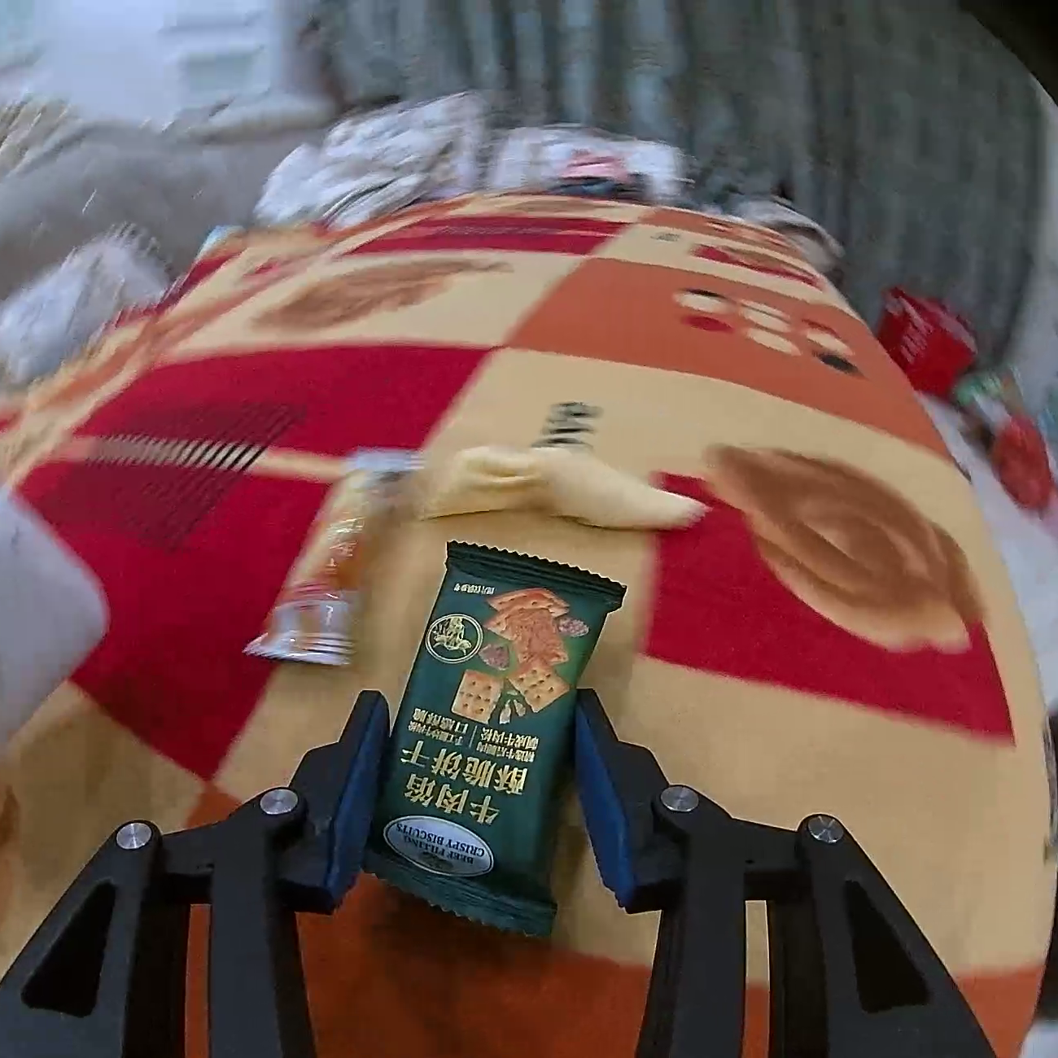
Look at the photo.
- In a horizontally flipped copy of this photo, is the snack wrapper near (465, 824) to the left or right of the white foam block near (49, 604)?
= left
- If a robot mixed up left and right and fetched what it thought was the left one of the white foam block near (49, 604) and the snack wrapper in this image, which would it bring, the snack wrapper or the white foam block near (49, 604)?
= the snack wrapper
